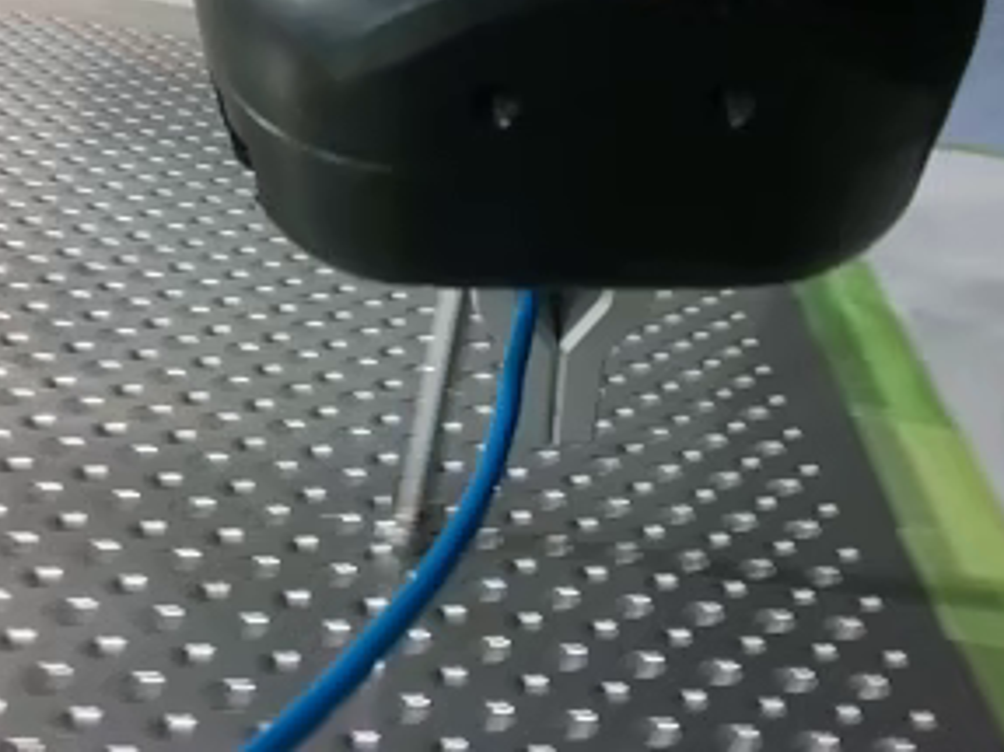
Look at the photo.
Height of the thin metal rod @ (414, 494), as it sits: 7.7 cm.
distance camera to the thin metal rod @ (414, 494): 28.4 cm.
